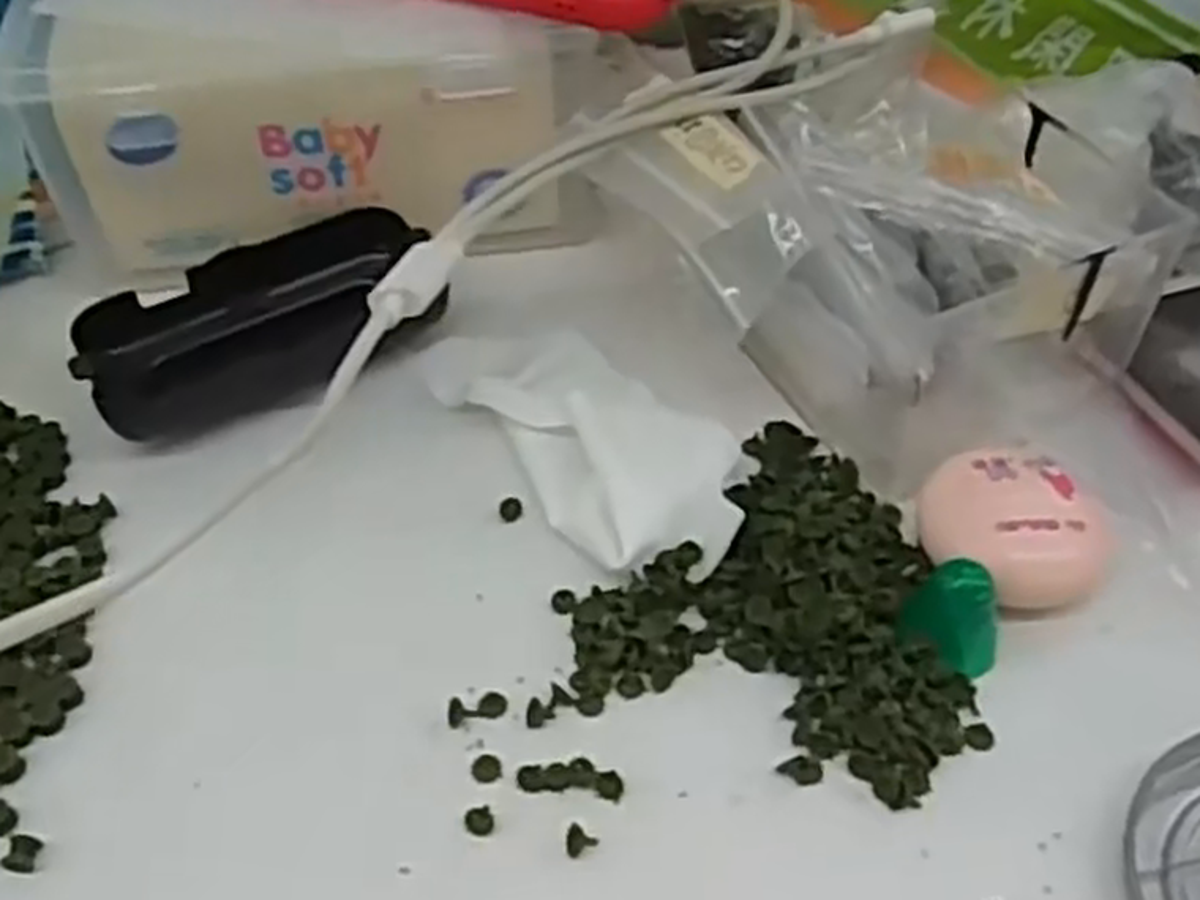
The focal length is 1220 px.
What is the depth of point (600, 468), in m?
0.349
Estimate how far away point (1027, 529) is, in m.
0.309
